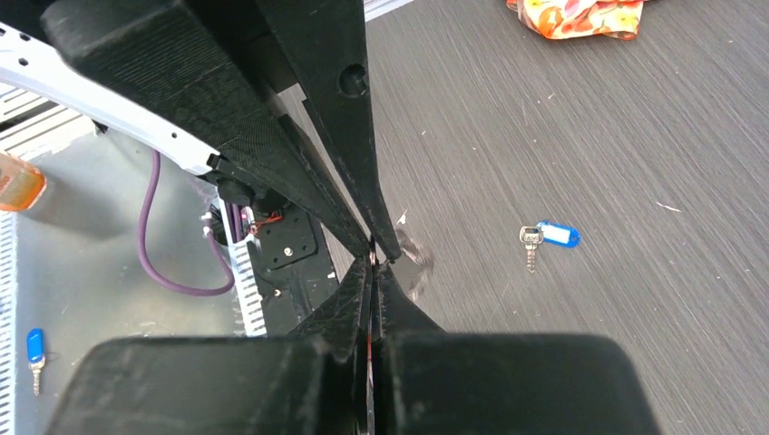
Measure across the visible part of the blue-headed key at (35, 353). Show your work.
Physical size ≈ 8.5 cm
Edge pixels: (34, 329), (39, 392)
Size in pixels = √((39 − 34)² + (392 − 329)²) = 63 px
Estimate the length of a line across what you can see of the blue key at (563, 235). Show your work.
Physical size ≈ 4.1 cm
Edge pixels: (543, 230), (580, 240)
Size in pixels = √((580 − 543)² + (240 − 230)²) = 38 px
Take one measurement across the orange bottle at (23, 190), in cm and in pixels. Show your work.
Physical size ≈ 7.5 cm
Edge pixels: (23, 160), (23, 209)
Size in pixels = 209 − 160 = 49 px
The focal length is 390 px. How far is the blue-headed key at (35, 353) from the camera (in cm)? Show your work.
Distance from the camera = focal length × physical size / size in pixels = 390 × 8.5 / 63 = 52.6 cm
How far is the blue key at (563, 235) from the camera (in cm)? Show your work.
Distance from the camera = focal length × physical size / size in pixels = 390 × 4.1 / 38 = 42.1 cm
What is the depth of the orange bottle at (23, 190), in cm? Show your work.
Distance from the camera = focal length × physical size / size in pixels = 390 × 7.5 / 49 = 59.7 cm
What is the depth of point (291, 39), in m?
0.081
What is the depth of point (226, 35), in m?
0.086
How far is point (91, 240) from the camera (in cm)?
57.0
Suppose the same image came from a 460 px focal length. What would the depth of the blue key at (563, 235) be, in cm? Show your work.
Distance from the camera = focal length × physical size / size in pixels = 460 × 4.1 / 38 = 49.6 cm
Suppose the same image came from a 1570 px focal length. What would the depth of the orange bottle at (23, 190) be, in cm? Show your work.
Distance from the camera = focal length × physical size / size in pixels = 1570 × 7.5 / 49 = 240.3 cm
